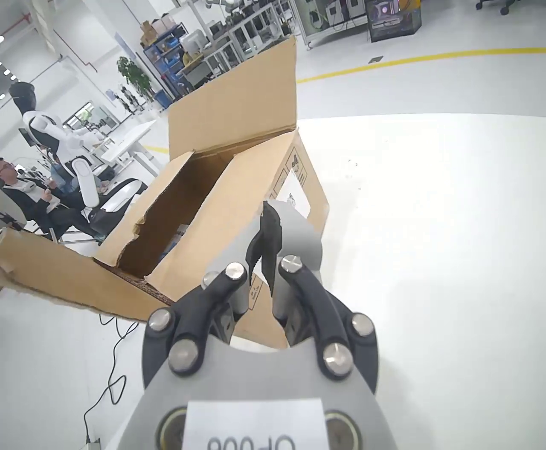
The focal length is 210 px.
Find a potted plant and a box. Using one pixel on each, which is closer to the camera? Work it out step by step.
Potted plant: at (131, 72), depth: about 470.3 cm
Box: at (199, 174), depth: about 41.1 cm
Comparison: 41.1 < 470.3
Closer: box
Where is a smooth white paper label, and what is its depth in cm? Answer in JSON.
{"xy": [281, 424], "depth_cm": 4.6}
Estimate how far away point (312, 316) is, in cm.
6.9
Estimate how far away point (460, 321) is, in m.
0.192
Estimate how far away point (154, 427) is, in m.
0.045
